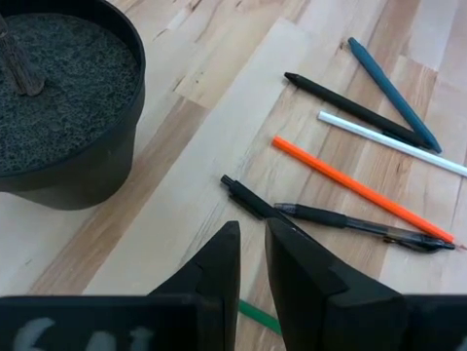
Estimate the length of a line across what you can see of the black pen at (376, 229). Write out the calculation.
Real span ≈ 13.6 cm
Opposite edges: (279, 203), (447, 249)
Apparent span = √((447 − 279)² + (249 − 203)²) = 174 px
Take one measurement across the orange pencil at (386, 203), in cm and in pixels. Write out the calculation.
Real span ≈ 16.2 cm
Opposite edges: (273, 139), (452, 241)
Apparent span = √((452 − 273)² + (241 − 139)²) = 206 px
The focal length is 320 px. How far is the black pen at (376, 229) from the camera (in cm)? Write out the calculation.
Depth = focal length × real span ÷ apparent span = 320 × 13.6 ÷ 174 = 25.0 cm
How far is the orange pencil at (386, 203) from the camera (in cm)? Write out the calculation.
Depth = focal length × real span ÷ apparent span = 320 × 16.2 ÷ 206 = 25.2 cm
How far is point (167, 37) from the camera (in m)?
0.306
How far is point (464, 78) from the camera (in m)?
0.333
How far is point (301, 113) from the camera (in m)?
0.286
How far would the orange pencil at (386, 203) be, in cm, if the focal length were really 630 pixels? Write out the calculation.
Depth = focal length × real span ÷ apparent span = 630 × 16.2 ÷ 206 = 49.5 cm
